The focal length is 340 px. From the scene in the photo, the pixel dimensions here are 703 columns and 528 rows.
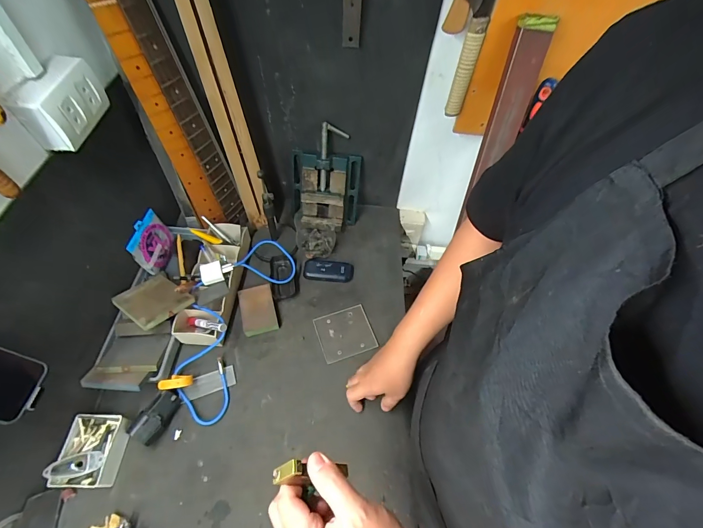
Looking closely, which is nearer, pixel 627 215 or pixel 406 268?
pixel 627 215

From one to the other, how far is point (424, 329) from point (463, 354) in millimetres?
218

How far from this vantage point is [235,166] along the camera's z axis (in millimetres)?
744

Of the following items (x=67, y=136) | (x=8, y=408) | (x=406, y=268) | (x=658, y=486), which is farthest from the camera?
(x=406, y=268)

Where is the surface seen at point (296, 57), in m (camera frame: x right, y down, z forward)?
(-0.097, -0.364, 0.595)

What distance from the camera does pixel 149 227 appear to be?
0.73 metres

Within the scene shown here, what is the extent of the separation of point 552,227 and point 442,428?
216 millimetres

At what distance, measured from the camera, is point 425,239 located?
3.217ft

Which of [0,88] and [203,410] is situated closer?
[0,88]

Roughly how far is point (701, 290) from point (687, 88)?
109 mm

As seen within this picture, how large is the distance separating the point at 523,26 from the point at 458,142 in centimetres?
25.8

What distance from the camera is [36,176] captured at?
0.47 metres

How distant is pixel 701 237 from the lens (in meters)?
0.16

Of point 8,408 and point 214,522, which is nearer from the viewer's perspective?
point 8,408

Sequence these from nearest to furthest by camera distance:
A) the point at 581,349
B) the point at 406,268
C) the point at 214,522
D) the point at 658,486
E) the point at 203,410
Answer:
the point at 658,486, the point at 581,349, the point at 214,522, the point at 203,410, the point at 406,268

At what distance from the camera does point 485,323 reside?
0.28 meters

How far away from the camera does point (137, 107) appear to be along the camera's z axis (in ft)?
2.16

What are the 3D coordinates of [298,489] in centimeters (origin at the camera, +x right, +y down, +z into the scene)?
(-5.3, 22.2, 33.3)

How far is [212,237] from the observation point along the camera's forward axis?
0.76 meters

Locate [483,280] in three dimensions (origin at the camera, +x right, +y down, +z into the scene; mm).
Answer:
(118, 14, 301)

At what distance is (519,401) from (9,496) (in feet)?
2.17

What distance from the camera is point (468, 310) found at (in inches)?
12.39

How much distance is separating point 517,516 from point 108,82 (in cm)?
84.9
